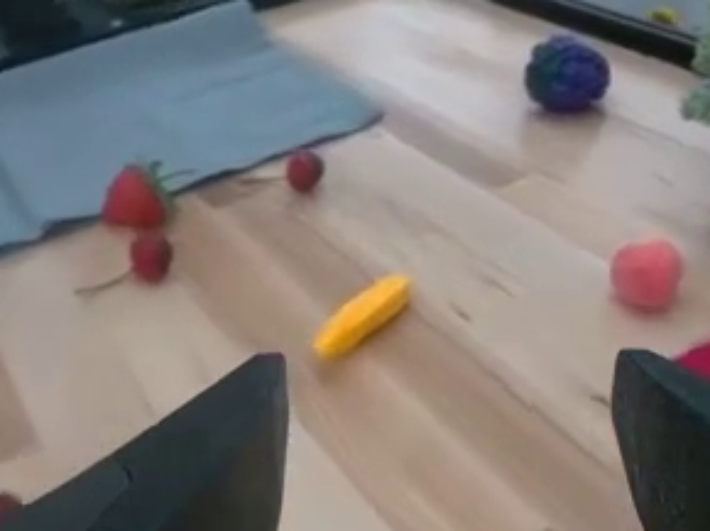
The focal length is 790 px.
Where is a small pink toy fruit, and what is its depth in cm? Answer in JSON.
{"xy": [650, 265], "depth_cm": 35.3}
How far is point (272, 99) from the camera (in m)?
0.560
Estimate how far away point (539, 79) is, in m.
0.521
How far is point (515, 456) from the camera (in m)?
0.296
